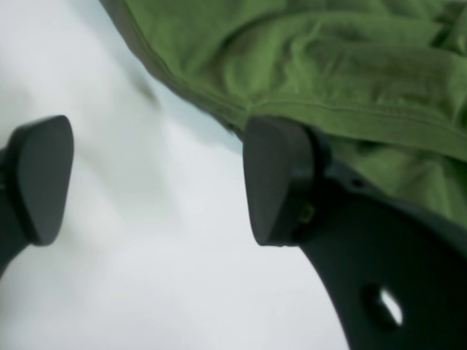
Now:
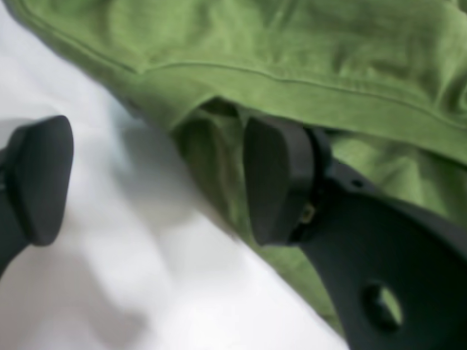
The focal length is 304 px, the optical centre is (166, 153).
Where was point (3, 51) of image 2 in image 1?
[149, 95]
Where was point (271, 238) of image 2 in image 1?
on the gripper
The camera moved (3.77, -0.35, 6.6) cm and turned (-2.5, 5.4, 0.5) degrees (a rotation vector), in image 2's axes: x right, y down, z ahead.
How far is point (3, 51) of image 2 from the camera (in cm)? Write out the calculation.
Same point in image 1: (149, 95)
Lens distortion: small
With the camera's turn undone = (149, 95) rotated by (2.5, -5.4, -0.5) degrees = (119, 81)
Parallax in x = 119 − 3 = 116 px
Pixels from centre = 119 − 166 = -47 px
Depth = (focal length × move right − pixels from centre × move ahead) ÷ parallax = (304 × 3.77 − (-47) × 6.6) ÷ 116 = (1146.08 − (-310.2)) ÷ 116 = 1456.28 ÷ 116 = 12.6 cm
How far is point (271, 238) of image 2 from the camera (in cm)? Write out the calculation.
Same point in image 1: it moves with the camera, so can't triangulate
Estimated depth ≈ 8.4 cm
